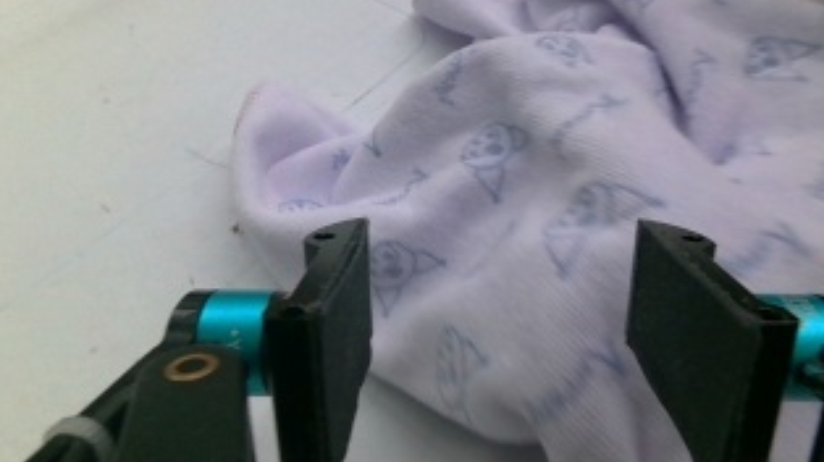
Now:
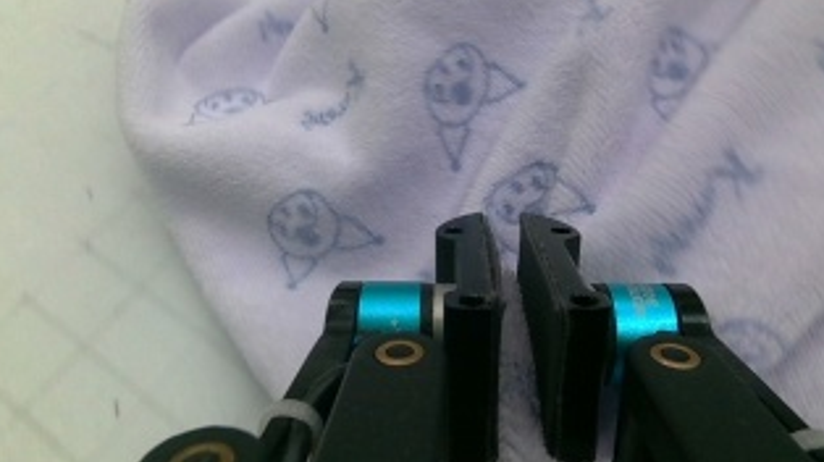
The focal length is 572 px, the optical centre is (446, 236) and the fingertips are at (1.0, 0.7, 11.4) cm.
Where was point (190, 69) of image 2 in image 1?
[275, 179]
